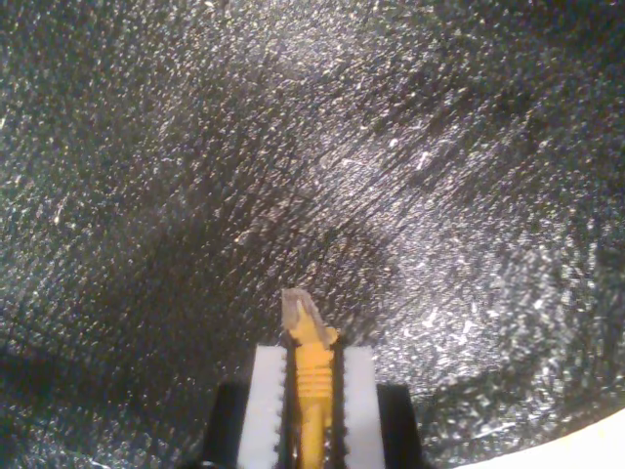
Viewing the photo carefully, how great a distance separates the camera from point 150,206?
1.017 ft

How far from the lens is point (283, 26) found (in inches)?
11.80

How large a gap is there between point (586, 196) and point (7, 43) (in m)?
0.301

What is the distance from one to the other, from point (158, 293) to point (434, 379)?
0.153 metres

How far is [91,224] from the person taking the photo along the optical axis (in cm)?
31.1

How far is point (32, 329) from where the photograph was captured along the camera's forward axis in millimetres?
315

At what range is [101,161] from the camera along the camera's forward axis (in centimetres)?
30.8

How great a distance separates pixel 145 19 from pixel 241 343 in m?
0.171

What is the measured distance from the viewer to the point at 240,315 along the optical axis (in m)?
0.315

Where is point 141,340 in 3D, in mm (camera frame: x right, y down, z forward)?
(-94, 57, 316)

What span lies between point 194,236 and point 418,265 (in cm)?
11.8

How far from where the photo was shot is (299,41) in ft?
0.990

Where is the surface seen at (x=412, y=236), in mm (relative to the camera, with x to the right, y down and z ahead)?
(49, 2, 311)

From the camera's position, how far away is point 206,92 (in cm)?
30.3

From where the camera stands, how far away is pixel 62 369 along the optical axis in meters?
0.318

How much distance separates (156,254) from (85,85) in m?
0.092

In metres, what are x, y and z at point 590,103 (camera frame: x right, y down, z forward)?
(0.138, -0.066, 0.306)

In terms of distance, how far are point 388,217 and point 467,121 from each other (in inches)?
2.50
